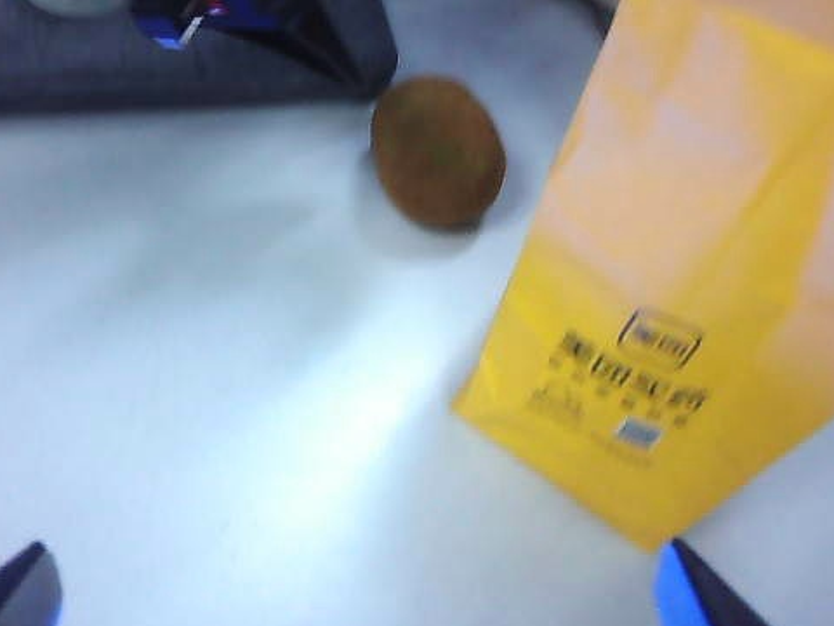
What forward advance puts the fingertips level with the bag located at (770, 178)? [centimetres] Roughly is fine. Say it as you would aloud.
Nine centimetres.
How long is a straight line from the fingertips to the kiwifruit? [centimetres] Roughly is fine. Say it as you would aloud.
Twenty-six centimetres.
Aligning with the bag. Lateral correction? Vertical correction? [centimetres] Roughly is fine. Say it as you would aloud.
Right by eight centimetres / up by zero centimetres.
